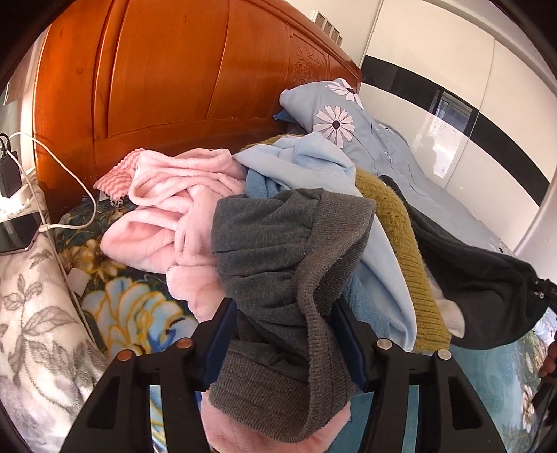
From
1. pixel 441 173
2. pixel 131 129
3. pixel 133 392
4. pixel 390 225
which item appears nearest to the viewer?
pixel 133 392

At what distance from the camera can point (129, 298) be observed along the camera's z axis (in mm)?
194

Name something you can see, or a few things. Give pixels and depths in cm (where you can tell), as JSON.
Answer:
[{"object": "orange wooden headboard", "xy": [174, 70]}, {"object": "white charging cable", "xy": [70, 174]}, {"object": "olive-yellow knit", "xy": [411, 251], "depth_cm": 16.9}, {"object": "grey-leaf-print white blanket", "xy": [31, 314]}, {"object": "phone", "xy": [17, 233]}, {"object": "grey knit sweater", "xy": [289, 244], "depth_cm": 14.6}]

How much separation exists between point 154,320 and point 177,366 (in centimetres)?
16.7

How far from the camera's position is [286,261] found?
14.1 cm

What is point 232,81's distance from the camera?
0.422 metres

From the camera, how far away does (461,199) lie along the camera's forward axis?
133.4 centimetres

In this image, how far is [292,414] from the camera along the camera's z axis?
8.6cm

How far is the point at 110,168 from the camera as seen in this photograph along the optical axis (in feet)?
1.015

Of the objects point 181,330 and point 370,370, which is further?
point 181,330

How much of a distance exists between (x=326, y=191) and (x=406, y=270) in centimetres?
9.8

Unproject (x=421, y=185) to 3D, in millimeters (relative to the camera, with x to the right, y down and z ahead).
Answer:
(748, -322, 941)

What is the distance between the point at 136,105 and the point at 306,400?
495 millimetres

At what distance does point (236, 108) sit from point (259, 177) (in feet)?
1.435

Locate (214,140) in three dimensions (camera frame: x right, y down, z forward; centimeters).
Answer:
(-18.8, -29.0, 52.0)

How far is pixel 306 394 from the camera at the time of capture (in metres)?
0.095

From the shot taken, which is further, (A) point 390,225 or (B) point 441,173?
(B) point 441,173

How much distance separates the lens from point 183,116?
1.277ft
